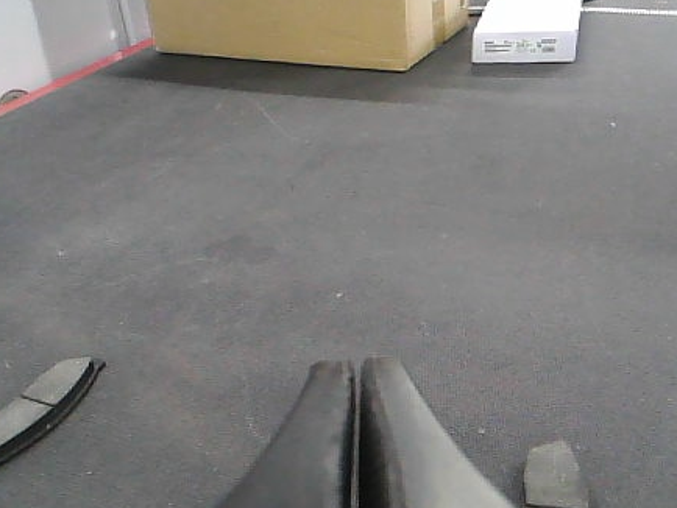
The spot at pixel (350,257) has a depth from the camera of 65.4 cm.
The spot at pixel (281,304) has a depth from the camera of 60.3 cm.
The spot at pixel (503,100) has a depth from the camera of 93.6 cm.
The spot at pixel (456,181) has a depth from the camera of 75.8 cm.
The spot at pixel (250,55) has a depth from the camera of 117.2 cm.
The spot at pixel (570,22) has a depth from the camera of 103.6 cm.
